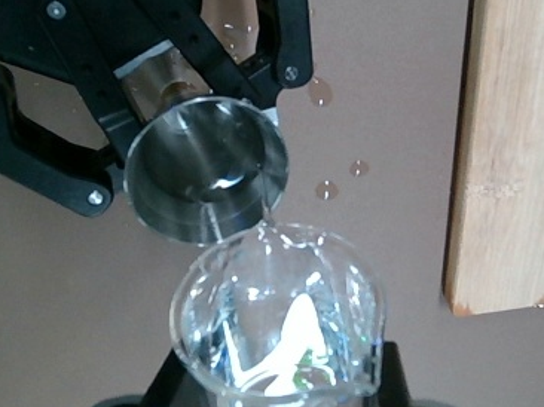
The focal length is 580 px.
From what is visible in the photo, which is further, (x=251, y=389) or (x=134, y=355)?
(x=134, y=355)

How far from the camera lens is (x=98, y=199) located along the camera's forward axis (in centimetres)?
18.0

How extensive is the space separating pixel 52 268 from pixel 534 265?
0.283 meters

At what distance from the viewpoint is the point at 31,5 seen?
137 mm

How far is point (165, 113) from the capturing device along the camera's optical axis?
0.485 ft

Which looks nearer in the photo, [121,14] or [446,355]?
[121,14]

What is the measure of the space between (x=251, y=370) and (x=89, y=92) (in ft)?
0.266

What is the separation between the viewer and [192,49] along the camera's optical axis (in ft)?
0.497

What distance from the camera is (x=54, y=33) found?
0.142m

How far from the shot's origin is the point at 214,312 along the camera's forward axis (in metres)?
0.146

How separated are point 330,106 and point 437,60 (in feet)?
0.201

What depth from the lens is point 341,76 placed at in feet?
0.952

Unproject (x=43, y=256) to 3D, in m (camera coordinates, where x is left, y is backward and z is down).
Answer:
(0.123, -0.327, 0.028)

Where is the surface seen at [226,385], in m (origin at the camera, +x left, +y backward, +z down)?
(0.010, -0.137, 0.042)

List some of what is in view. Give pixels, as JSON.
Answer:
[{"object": "clear glass beaker", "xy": [278, 354]}]

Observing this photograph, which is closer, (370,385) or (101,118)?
(370,385)

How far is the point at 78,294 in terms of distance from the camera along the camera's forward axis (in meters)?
0.342

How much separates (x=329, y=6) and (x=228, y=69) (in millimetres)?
135
